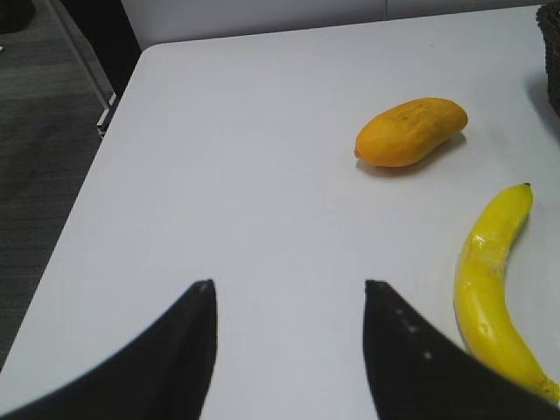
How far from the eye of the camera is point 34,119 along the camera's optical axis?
173.0cm

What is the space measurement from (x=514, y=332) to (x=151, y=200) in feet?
1.130

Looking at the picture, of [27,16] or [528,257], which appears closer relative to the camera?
[528,257]

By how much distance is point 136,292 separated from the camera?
380mm

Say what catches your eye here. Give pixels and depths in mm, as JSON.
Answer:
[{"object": "banana", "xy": [494, 290], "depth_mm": 324}]

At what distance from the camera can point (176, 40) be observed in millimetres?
666

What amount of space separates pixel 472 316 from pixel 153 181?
33.3 centimetres

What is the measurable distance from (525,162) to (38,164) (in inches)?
62.69

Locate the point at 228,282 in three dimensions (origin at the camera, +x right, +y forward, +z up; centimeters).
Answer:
(-4.8, 38.1, -7.5)

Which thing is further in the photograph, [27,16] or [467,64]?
[27,16]

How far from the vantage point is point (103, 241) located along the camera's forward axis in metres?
0.419

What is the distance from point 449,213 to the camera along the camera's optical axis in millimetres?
415

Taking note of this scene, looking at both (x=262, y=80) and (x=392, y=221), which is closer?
(x=392, y=221)

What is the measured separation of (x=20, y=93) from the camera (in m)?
1.860

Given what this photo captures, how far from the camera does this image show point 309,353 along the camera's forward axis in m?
0.338

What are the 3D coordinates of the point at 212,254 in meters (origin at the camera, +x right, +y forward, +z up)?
(-0.066, 0.402, -0.053)

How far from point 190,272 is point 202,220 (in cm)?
5.8

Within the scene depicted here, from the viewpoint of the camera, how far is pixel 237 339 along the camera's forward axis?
0.347 metres
